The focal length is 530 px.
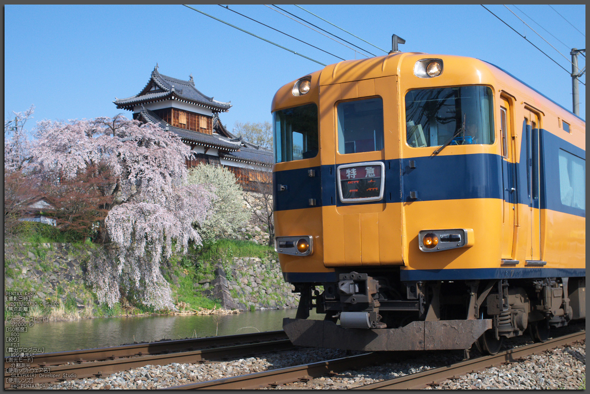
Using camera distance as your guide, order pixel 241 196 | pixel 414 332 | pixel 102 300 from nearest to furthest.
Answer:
pixel 414 332
pixel 102 300
pixel 241 196

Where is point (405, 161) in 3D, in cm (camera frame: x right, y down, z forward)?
(127, -41, 602)

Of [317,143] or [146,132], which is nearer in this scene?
[317,143]

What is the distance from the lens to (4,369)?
551 cm

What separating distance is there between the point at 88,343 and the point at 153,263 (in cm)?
883

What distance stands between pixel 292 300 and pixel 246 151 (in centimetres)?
1724

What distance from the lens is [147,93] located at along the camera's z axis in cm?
3641

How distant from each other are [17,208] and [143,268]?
478 centimetres

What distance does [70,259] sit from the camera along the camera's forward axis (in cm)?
1883

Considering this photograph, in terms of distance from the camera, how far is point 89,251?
763 inches

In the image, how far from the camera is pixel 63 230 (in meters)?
19.6

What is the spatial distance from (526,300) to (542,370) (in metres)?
1.07

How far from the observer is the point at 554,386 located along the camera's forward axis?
571 cm

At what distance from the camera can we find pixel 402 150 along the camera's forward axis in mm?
6031

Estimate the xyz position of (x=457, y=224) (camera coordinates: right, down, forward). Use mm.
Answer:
(1797, 304, 5789)

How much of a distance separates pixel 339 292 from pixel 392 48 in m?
3.60

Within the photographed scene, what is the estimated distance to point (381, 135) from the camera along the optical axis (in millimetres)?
6145

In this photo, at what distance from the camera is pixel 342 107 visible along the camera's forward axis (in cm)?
642

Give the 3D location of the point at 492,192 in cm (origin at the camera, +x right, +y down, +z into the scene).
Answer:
(222, -6, 588)

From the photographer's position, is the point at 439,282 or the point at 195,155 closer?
the point at 439,282

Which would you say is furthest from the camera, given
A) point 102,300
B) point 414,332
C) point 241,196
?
point 241,196

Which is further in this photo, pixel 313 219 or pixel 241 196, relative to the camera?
pixel 241 196

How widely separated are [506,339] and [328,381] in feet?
14.8
